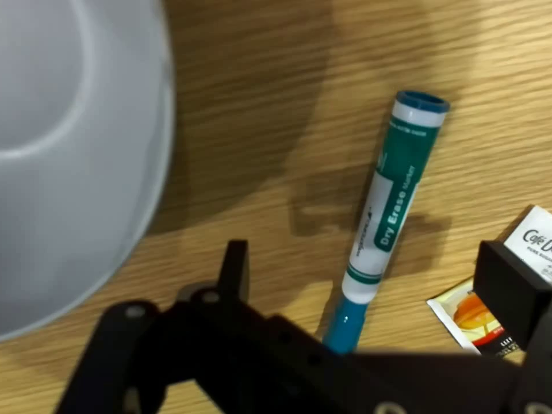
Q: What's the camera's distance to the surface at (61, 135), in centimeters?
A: ~16.0 centimeters
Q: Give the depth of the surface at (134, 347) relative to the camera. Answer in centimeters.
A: ~9.4 centimeters
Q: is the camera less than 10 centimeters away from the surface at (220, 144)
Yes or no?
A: no
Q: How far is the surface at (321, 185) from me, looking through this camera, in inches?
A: ~7.3 inches
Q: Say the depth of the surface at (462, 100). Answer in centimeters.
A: ~17.0 centimeters
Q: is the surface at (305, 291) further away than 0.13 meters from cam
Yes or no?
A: yes
